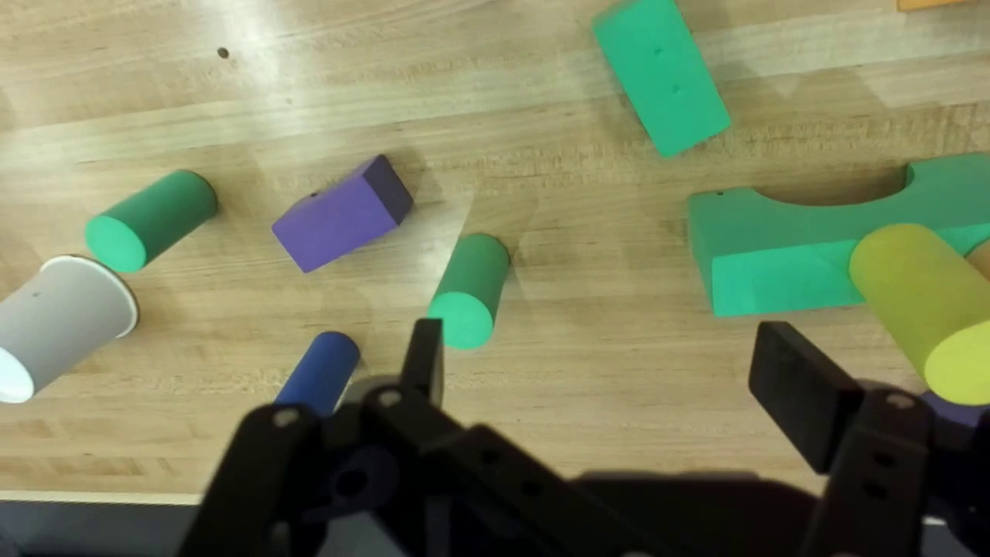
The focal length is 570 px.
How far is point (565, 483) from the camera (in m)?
0.085
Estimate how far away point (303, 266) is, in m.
0.361
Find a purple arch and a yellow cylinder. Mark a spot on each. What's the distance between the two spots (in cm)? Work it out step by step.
Purple arch: at (339, 221), depth ≈ 33.8 cm
Yellow cylinder: at (923, 309), depth ≈ 21.0 cm
Difference across the image ≈ 25.5 cm
Depth difference = 33.8 - 21.0 = 12.8 cm
Total distance = √(difference across the image² + depth difference²) = √(25.5² + 12.8²) = 28.5 cm
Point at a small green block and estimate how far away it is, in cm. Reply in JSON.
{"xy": [661, 77], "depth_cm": 27.4}
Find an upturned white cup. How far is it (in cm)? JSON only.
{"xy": [66, 316], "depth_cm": 40.6}
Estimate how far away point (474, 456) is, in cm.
8.9
